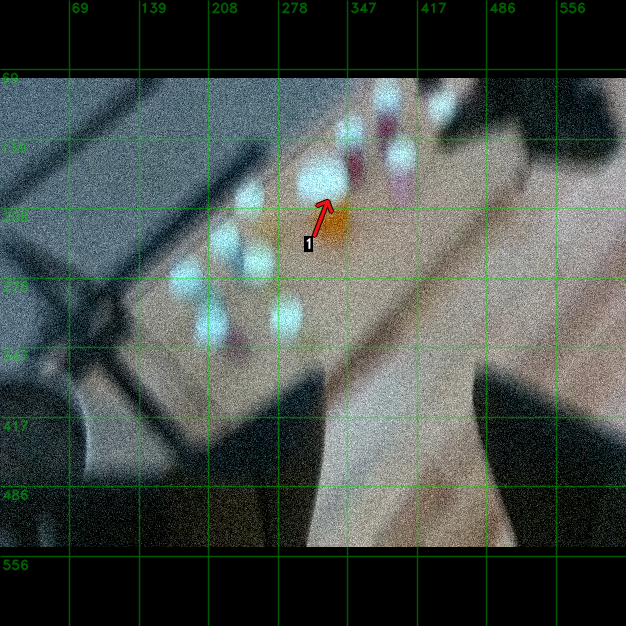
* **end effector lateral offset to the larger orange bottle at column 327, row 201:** left: 3.8 cm
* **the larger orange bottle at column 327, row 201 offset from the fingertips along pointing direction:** 27.1 cm
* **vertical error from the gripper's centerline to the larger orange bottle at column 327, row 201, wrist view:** up: 2.6 cm
